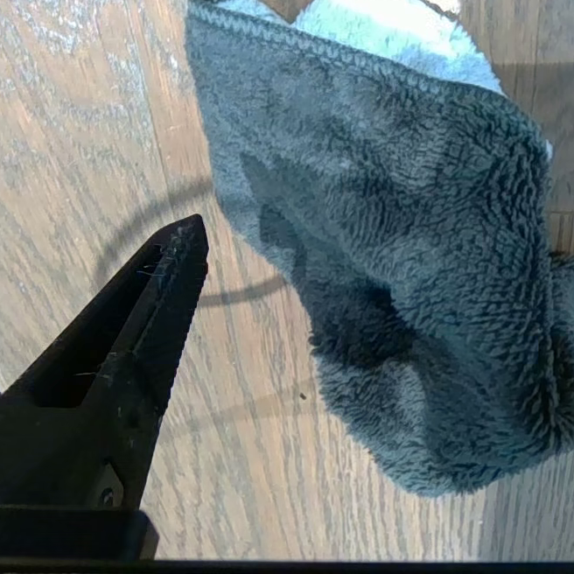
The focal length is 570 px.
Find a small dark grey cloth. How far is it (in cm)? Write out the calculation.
Position in the image: (380, 161)
Edges: (307, 34), (537, 462)
Size in pixels = sqrt((537 - 307)^2 + (462 - 34)^2) = 486 px
True size ≈ 11.1 cm
Depth = focal length * true size / size in pixels = 570 * 11.1 / 486 = 13.0 cm
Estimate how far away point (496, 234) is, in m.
0.114
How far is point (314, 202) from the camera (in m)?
0.136
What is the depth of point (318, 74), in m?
0.122
